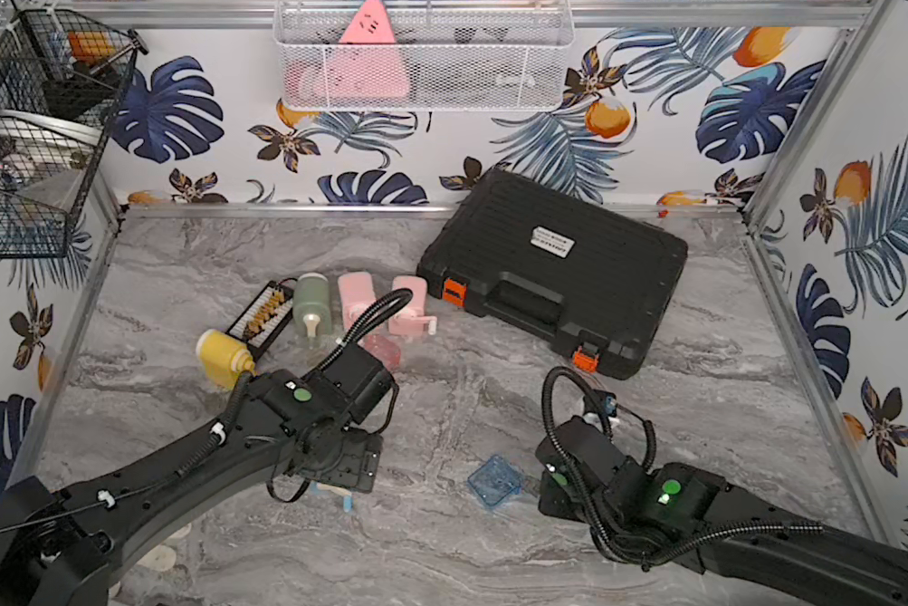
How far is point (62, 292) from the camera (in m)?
1.121
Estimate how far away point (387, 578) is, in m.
0.843
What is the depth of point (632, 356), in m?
0.972
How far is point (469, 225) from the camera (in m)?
1.127
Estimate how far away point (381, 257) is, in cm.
117.3
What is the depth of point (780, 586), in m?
0.529
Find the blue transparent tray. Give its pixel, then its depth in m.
(493, 479), 0.921 m
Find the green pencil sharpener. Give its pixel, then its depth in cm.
(314, 316), 101.9 cm
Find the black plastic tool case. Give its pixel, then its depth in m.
(617, 283), 1.049 m
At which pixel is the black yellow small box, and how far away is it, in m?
(265, 317), 1.073 m
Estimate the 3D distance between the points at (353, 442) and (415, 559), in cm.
20.8
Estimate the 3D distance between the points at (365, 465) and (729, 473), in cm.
51.6
